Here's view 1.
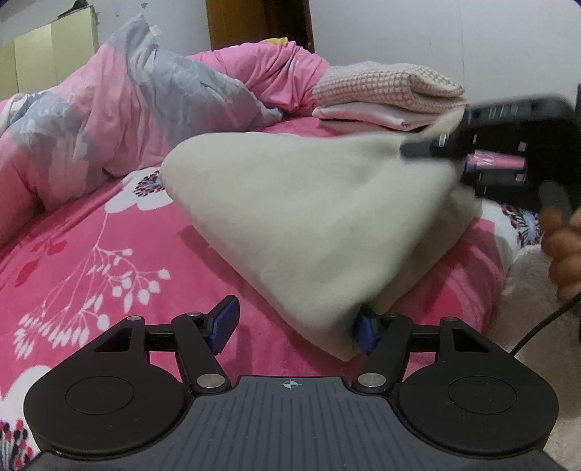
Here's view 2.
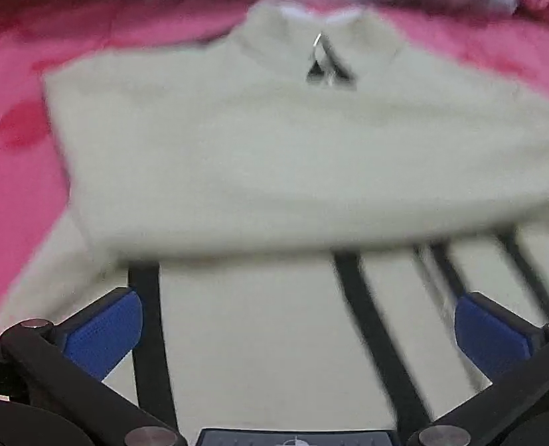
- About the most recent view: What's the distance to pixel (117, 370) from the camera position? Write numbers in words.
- One hundred ninety-three millimetres.
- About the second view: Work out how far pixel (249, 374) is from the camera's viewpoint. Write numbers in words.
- Two hundred one millimetres.
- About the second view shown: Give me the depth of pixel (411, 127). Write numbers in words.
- Three hundred forty-eight millimetres.
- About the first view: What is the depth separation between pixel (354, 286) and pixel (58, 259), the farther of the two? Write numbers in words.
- One hundred fifty-six millimetres.
